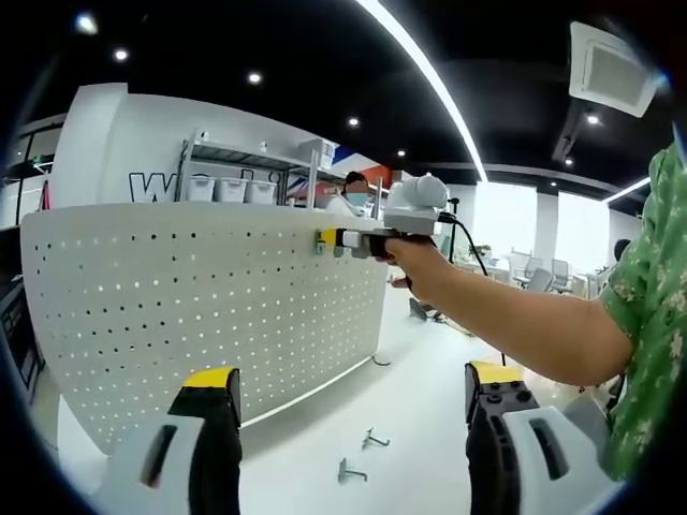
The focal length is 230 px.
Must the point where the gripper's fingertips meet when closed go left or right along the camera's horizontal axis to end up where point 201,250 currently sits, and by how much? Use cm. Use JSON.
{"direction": "left", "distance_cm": 17.4}

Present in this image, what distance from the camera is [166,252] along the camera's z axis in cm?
19.6

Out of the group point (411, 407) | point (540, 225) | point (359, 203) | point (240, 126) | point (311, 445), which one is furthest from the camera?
point (540, 225)

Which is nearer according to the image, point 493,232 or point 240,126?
point 240,126

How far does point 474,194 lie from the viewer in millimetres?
5178

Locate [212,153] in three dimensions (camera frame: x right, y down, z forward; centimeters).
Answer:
(-139.1, -110.9, 180.7)

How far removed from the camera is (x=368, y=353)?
0.584 m

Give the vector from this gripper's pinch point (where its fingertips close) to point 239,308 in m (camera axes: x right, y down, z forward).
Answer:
(-0.148, 0.012, 0.159)

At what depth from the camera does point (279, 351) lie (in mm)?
348

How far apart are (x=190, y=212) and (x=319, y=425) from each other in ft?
1.313

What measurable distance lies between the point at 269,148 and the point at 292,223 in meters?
2.947

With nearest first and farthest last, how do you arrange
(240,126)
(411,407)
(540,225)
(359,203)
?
(411,407) → (359,203) → (240,126) → (540,225)

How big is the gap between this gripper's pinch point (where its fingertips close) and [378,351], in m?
0.560

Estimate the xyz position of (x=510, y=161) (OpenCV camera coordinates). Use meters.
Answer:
(3.506, -2.205, 3.635)

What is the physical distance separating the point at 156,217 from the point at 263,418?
0.377m

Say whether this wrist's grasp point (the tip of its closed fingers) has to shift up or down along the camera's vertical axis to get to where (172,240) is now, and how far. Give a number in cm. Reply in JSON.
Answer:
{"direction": "up", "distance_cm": 7.6}

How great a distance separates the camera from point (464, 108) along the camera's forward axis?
7.910 ft

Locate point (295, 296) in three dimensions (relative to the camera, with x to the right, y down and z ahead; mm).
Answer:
(-86, 54, 359)

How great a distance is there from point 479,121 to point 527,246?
3.452m

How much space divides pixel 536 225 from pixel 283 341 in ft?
20.277

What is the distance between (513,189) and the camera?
4458 mm

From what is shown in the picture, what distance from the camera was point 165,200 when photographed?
1.763m

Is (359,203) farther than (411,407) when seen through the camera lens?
Yes

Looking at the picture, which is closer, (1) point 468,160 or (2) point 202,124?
(2) point 202,124

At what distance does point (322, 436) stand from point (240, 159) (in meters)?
2.618

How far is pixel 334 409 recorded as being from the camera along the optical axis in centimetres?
38.8

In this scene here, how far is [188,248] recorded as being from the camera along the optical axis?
0.712ft
